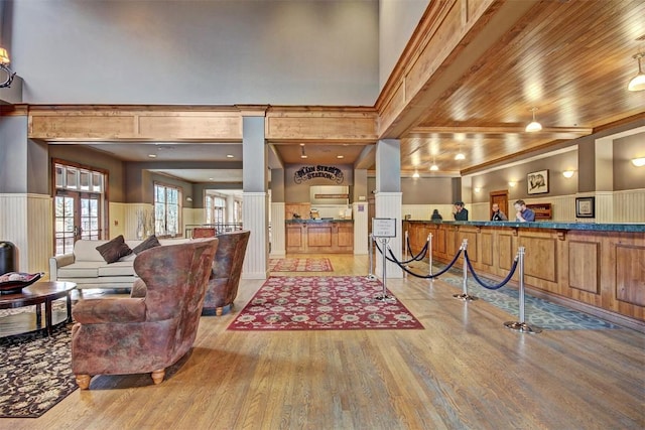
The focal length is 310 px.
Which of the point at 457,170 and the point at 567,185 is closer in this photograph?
the point at 567,185

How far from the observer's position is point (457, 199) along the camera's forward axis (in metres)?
12.7

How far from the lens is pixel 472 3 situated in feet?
7.91

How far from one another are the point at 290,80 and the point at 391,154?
2.40 m

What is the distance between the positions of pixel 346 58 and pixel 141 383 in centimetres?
589

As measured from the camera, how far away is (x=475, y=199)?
12.3 m

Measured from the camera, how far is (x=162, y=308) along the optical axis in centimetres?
216

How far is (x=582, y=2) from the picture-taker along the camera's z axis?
2770 mm

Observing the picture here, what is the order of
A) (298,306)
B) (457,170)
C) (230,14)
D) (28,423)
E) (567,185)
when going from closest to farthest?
(28,423), (298,306), (230,14), (567,185), (457,170)

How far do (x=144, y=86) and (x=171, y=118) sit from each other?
2.44ft

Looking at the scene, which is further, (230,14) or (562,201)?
(562,201)

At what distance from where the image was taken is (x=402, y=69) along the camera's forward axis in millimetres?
4207

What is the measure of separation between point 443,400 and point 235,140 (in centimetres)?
551

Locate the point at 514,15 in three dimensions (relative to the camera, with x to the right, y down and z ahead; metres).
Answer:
(1.42, -1.47, 2.31)

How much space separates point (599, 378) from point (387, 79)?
4.39 meters

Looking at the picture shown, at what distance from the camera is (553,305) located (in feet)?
13.3

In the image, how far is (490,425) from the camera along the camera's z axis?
177cm

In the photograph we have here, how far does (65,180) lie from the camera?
7.59 m

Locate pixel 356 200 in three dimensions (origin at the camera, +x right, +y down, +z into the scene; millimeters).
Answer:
(1071, -447, 9906)

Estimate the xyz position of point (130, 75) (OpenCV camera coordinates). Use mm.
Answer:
(-3585, -2616, 5832)

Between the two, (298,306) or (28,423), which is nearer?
(28,423)

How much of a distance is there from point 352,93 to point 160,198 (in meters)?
8.57

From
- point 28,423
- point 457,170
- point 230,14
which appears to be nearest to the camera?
point 28,423
